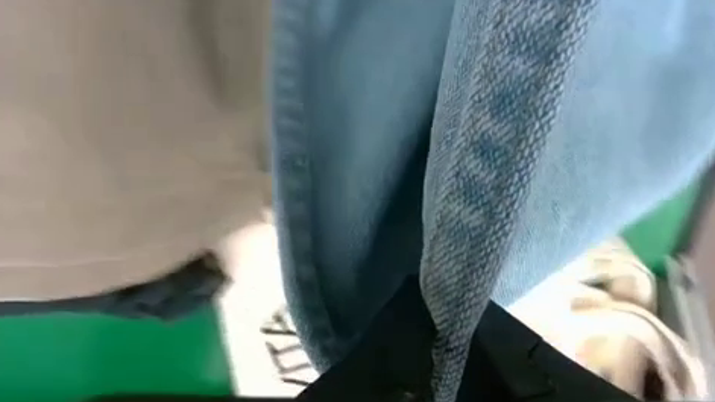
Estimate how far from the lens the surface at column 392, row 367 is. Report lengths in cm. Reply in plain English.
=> From where the picture was taken, the surface at column 392, row 367 is about 6.4 centimeters away.
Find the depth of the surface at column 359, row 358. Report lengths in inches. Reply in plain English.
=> The distance from the camera to the surface at column 359, row 358 is 2.6 inches.
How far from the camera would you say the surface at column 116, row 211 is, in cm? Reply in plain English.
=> The z-distance from the camera to the surface at column 116, row 211 is 19.7 centimeters.
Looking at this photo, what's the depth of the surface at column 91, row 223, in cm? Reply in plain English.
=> The surface at column 91, row 223 sits 19.2 centimeters from the camera.
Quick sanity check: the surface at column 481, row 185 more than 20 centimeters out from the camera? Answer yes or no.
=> no
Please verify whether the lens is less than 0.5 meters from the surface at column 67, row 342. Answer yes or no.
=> yes
